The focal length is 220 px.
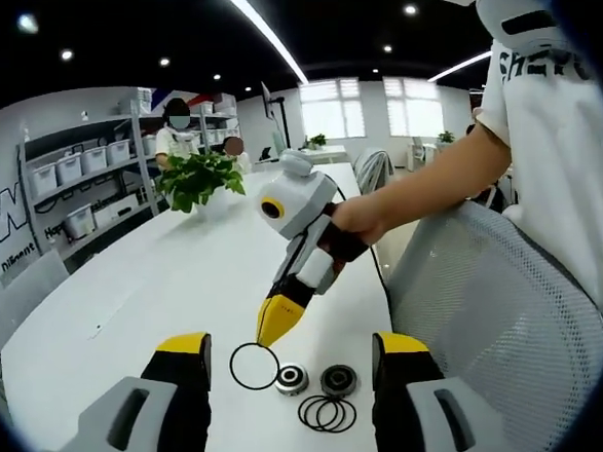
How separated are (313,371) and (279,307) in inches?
5.35

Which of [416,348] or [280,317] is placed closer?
[416,348]

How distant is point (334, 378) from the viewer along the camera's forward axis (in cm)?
20.0

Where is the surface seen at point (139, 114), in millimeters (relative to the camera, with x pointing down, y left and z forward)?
(-1362, 1928, 1796)

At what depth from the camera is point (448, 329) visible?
0.189 m

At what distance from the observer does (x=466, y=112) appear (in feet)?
14.393

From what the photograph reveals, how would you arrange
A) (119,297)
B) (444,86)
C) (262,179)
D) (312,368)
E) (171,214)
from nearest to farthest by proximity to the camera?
(312,368)
(119,297)
(171,214)
(262,179)
(444,86)

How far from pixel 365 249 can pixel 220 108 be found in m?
4.681

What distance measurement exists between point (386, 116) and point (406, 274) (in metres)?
6.036

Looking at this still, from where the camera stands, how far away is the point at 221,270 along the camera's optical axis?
482 mm

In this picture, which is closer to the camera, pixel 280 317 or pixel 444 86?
pixel 280 317

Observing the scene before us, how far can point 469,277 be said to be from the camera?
19.2cm

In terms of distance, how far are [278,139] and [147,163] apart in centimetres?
197.1

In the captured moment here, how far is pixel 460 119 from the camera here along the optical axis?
14.876ft

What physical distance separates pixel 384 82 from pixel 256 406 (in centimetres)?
654.4

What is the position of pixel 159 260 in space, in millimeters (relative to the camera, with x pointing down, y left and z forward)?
(103, 446, 573)

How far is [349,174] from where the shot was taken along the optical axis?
1.331m

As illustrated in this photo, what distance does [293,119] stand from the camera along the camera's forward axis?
551.2 centimetres

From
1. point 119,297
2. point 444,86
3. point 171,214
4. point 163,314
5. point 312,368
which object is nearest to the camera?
point 312,368

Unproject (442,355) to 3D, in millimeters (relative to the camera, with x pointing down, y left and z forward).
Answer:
(146, -162, 176)

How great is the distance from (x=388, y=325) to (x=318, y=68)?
5541 mm

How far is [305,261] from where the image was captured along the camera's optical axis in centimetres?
18.3
